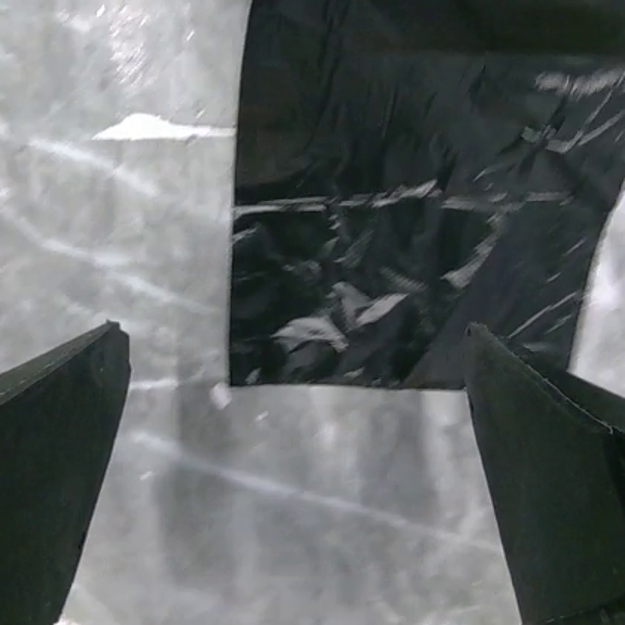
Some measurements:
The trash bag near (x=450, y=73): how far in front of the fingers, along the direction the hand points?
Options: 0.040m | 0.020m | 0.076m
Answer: 0.076m
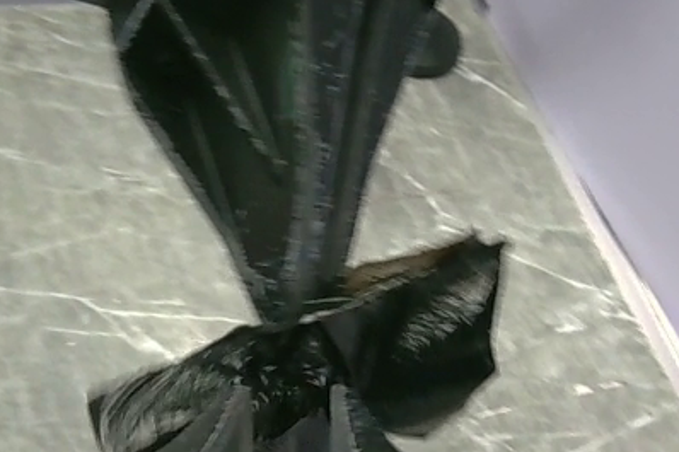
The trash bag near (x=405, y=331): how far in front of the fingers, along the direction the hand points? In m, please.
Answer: 0.022m
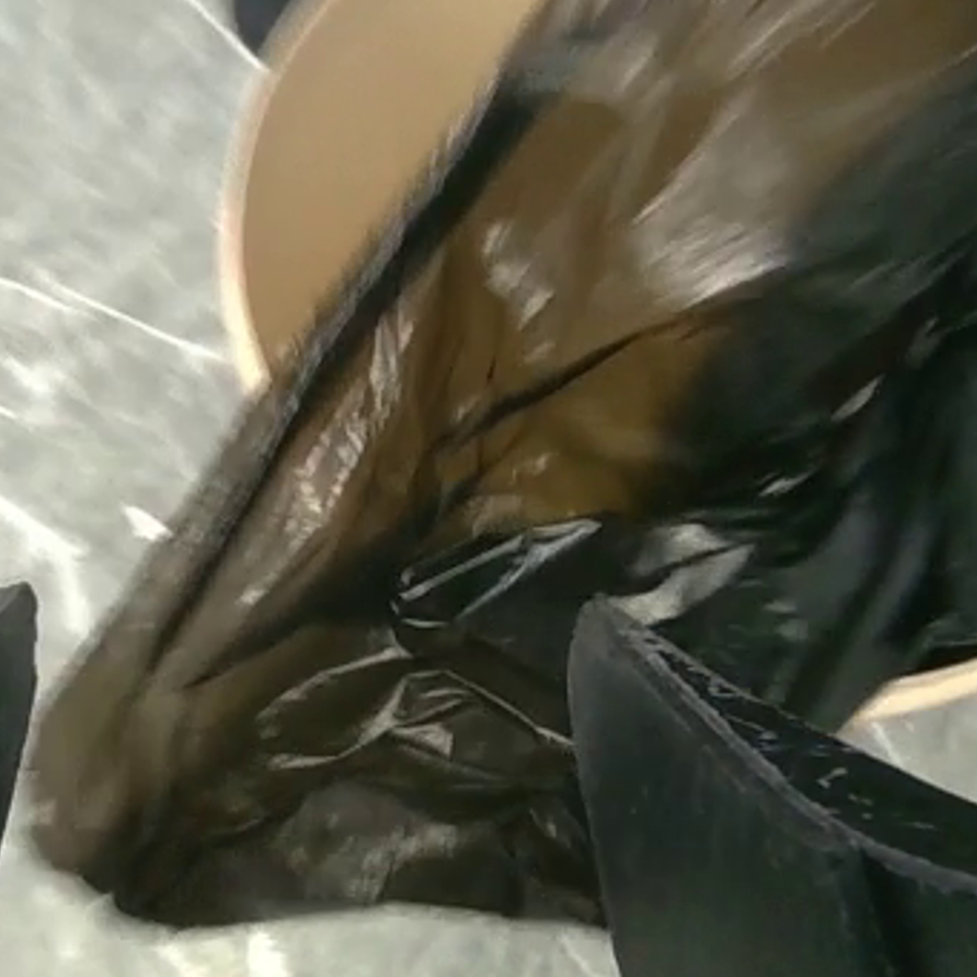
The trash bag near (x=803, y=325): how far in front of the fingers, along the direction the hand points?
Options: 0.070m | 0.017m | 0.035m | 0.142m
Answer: 0.035m
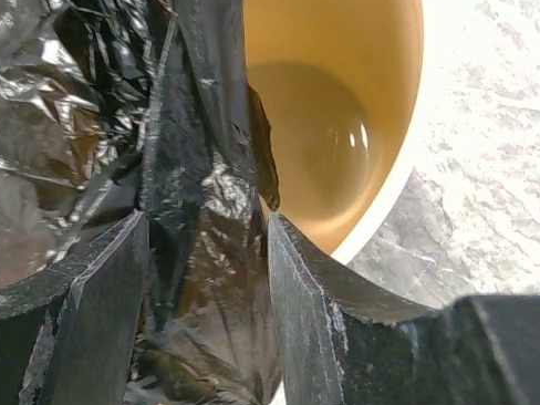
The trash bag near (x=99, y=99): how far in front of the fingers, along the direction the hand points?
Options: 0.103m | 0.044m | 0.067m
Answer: 0.044m
